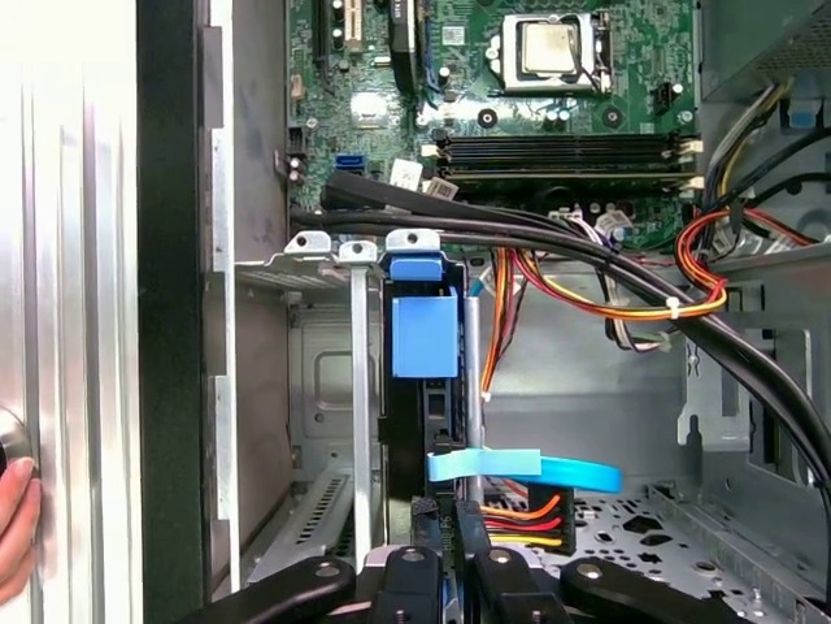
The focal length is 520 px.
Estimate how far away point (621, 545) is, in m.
0.249
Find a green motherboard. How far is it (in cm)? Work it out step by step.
Pixel: (353, 117)
Edges: (290, 104), (695, 104)
Span in the image = 695 - 290 = 405 px
Physical span ≈ 24.3 cm
Depth = focal length × physical span / span in the image = 520 × 24.3 / 405 = 31.2 cm
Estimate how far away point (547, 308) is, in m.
0.321
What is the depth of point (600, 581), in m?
0.102
